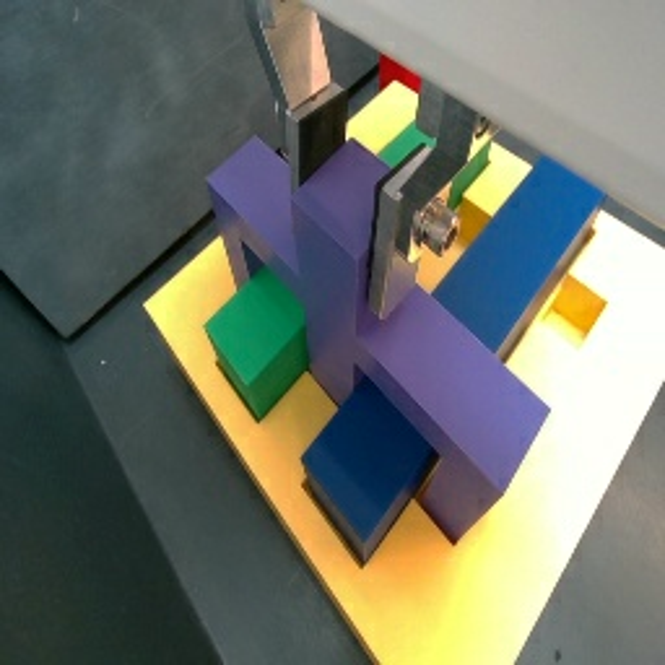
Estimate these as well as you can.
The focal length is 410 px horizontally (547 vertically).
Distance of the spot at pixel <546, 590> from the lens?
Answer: The camera is 16.4 cm from the spot at pixel <546, 590>.
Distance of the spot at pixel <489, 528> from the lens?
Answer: The camera is 17.6 cm from the spot at pixel <489, 528>.
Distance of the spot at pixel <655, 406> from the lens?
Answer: The camera is 24.5 cm from the spot at pixel <655, 406>.
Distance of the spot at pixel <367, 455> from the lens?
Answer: The camera is 16.7 cm from the spot at pixel <367, 455>.
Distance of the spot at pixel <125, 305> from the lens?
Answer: The camera is 32.2 cm from the spot at pixel <125, 305>.
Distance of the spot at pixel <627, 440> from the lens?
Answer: The camera is 18.6 cm from the spot at pixel <627, 440>.
